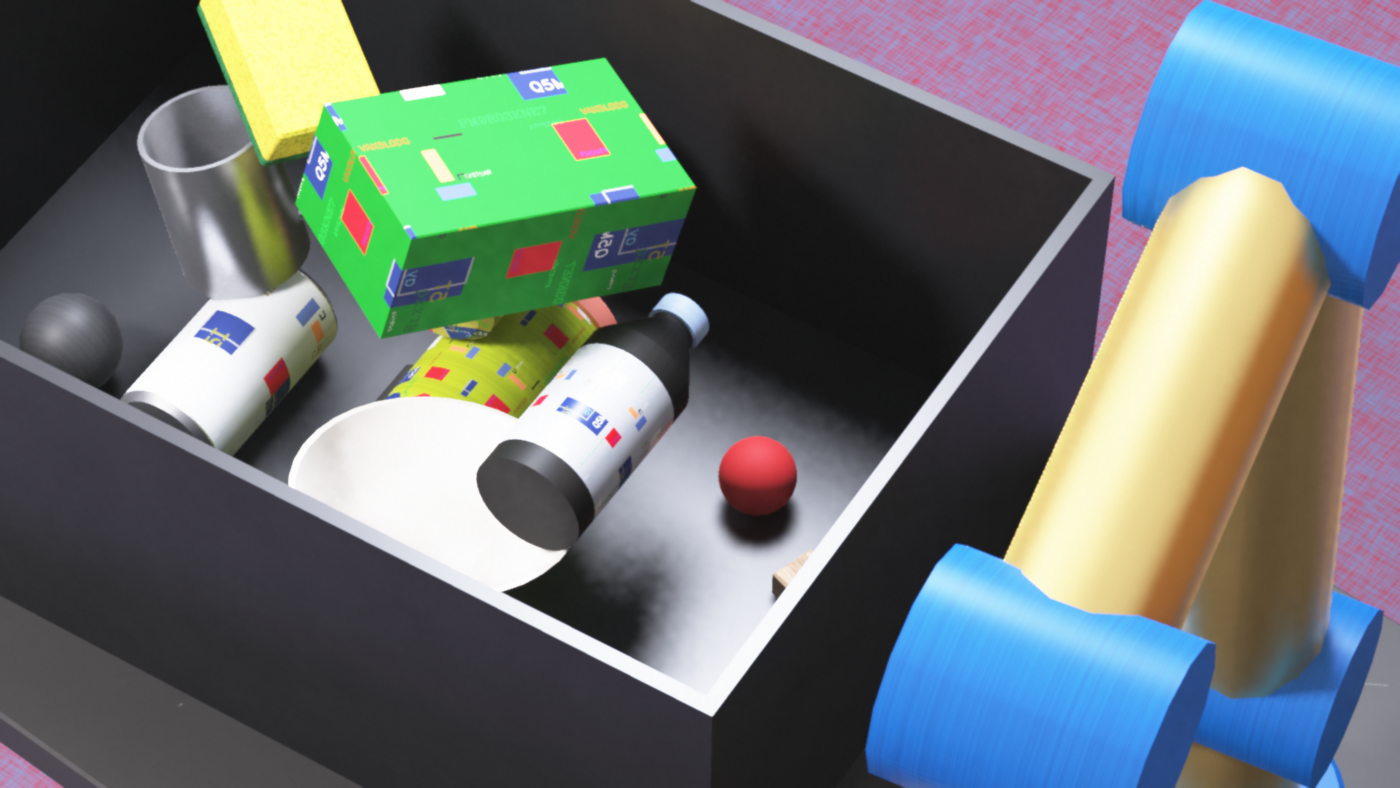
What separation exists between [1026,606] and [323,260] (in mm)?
946

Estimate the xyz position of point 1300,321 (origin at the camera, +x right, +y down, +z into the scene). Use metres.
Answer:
(0.233, -0.028, 1.703)

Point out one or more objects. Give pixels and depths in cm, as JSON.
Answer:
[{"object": "bottle", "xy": [592, 426], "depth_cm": 222.8}, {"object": "box", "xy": [493, 196], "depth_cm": 220.1}]

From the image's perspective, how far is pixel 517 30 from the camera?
7.991 ft

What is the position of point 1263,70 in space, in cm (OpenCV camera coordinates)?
(22.0, -12.6, 171.4)

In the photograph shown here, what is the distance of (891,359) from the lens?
8.058ft

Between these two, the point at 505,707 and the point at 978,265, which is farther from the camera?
the point at 978,265

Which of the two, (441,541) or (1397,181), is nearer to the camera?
(1397,181)

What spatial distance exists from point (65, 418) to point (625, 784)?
0.335 m

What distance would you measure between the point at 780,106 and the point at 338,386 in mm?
301

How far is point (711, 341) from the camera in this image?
2.468 metres

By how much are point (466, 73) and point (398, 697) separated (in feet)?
1.470

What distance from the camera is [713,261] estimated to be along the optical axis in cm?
248.4

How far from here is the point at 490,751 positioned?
2177mm

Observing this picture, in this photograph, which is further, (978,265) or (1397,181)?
(978,265)

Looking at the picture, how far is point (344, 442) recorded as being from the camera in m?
2.298

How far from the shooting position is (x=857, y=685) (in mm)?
2235

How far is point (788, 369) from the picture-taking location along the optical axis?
8.055 feet
